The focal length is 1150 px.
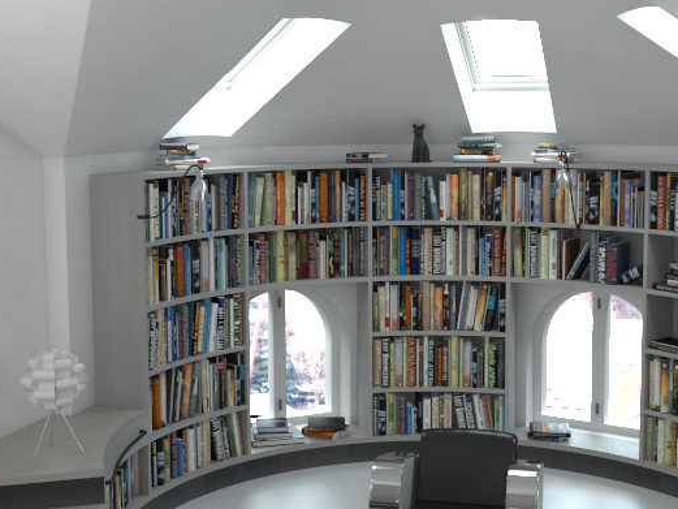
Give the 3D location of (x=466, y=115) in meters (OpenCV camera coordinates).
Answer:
(0.86, -0.94, 7.74)

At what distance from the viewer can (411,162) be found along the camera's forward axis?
7811 millimetres

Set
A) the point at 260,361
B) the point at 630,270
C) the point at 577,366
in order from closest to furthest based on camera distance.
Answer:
the point at 630,270 → the point at 260,361 → the point at 577,366

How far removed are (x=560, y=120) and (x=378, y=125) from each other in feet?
3.98

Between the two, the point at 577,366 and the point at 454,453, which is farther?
the point at 577,366

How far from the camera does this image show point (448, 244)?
791 centimetres

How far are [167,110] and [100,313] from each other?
1.25 metres

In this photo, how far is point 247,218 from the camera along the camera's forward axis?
7383 millimetres

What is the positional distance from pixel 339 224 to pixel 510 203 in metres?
1.16

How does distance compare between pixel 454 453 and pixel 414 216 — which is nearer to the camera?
pixel 454 453

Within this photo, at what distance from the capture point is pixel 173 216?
6.93m

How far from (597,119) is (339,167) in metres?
1.71

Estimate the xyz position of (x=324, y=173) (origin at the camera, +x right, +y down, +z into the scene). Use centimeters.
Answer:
(-10, -54, 768)

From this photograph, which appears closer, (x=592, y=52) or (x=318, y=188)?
(x=592, y=52)

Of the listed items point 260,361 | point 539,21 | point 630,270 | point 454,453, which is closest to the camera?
point 454,453

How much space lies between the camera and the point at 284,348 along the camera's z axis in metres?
11.3

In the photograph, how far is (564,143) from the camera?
7.63 m

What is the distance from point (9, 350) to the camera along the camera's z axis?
6.18 meters

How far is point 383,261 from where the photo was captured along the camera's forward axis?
7.91m

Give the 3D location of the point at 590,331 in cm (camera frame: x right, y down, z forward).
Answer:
(649, 198, 3004)

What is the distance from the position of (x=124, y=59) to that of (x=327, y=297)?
10.3 feet

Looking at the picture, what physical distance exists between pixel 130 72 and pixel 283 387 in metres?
6.16

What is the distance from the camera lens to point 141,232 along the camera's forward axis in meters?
6.60
